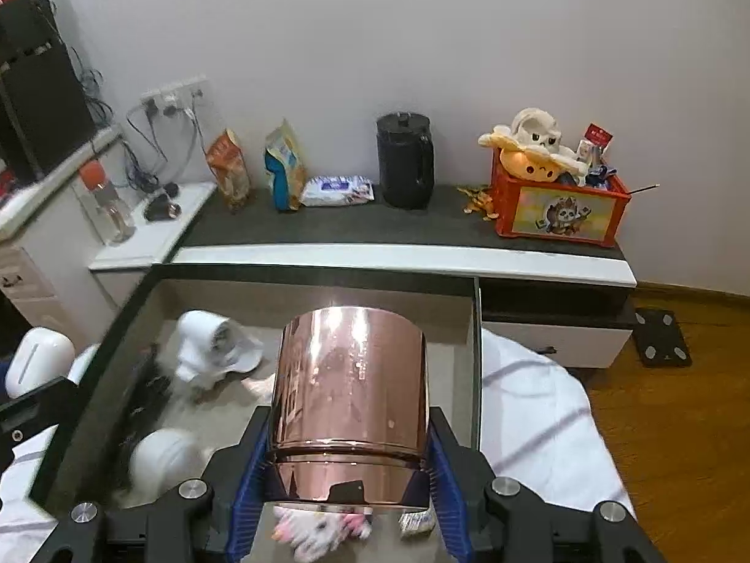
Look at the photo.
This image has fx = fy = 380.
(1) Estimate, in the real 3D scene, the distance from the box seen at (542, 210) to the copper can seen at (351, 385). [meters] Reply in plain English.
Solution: Close to 0.845m.
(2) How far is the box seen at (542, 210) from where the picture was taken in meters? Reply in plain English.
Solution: 0.759m from the camera.
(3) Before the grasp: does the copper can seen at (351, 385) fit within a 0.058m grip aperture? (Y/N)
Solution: Y.
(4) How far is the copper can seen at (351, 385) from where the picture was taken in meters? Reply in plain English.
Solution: Somewhere near 0.096m.
